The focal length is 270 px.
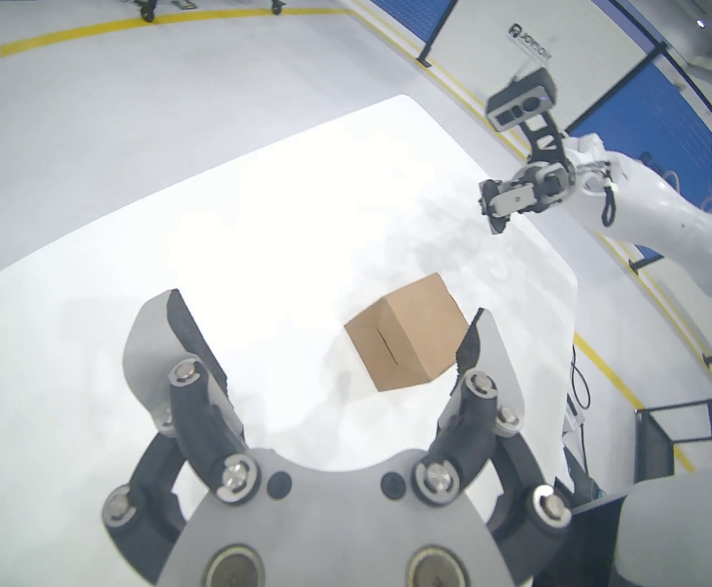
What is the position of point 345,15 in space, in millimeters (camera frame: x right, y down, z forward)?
(49, -2522, 2215)

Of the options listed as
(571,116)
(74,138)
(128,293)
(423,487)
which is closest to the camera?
(423,487)

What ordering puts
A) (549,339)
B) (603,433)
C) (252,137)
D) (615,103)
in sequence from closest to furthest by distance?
(549,339)
(252,137)
(603,433)
(615,103)

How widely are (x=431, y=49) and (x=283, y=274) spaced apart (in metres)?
3.152

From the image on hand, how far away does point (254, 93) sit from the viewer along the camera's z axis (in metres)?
1.319

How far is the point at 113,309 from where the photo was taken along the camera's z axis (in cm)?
20.9

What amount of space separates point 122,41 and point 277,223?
170.9 centimetres

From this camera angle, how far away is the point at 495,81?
2184 mm

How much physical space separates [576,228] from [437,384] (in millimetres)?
2922

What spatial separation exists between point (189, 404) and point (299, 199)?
31.0 cm

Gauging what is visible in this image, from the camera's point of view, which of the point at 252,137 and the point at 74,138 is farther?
the point at 252,137

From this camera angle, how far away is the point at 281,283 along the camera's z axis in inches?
11.18

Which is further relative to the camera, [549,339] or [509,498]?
[549,339]

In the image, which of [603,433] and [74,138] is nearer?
[74,138]

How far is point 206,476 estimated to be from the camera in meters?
0.061

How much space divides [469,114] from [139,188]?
275.5 cm

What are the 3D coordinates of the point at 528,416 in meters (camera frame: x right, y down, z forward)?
(0.266, 0.167, 0.364)

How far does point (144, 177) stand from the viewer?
0.912 metres

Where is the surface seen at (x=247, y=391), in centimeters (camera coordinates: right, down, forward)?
(-8.0, 8.0, 22.8)

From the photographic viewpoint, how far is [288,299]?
0.919 ft

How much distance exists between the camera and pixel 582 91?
1891 millimetres

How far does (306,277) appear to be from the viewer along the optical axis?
0.300 metres

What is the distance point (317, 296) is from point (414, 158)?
0.366 metres
